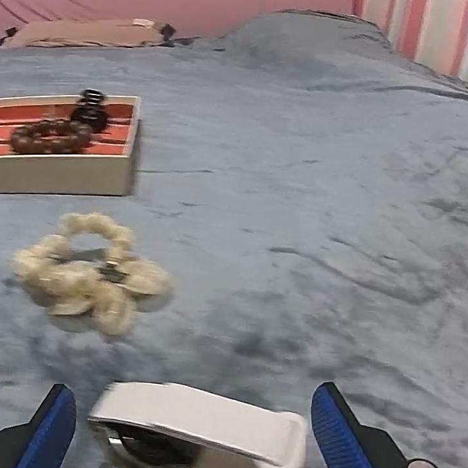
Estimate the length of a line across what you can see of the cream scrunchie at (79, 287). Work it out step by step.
True size ≈ 6.3 cm
Edges: (49, 311), (135, 238)
Apparent size = sqrt((135 - 49)^2 + (311 - 238)^2) = 113 px
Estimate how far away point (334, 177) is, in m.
0.39
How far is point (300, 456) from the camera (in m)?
0.13
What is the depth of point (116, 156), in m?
0.30
